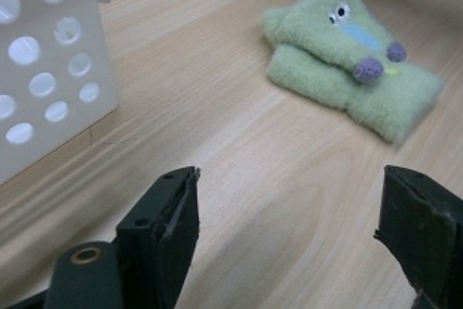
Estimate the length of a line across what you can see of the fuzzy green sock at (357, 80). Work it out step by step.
Actual span ≈ 10.0 cm
Opposite edges: (285, 8), (409, 132)
Span in the image = √((409 - 285)² + (132 - 8)²) = 175 px
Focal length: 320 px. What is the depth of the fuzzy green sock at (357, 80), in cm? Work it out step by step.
Distance from the camera = focal length · actual span / span in the image = 320 · 10.0 / 175 = 18.3 cm
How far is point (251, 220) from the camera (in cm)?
14.2
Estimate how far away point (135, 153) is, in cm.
14.8
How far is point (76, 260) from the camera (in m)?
0.063
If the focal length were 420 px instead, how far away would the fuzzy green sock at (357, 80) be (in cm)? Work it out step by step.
Distance from the camera = focal length · actual span / span in the image = 420 · 10.0 / 175 = 24.0 cm
